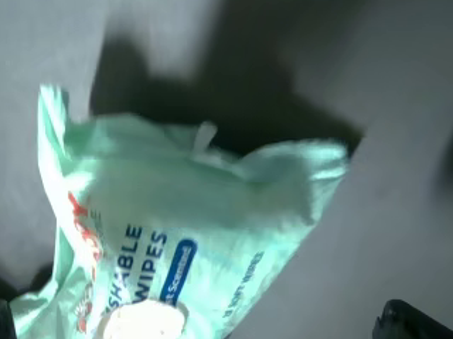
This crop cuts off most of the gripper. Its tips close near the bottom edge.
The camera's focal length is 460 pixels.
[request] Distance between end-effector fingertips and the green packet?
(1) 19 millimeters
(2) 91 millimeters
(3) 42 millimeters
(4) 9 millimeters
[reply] 1
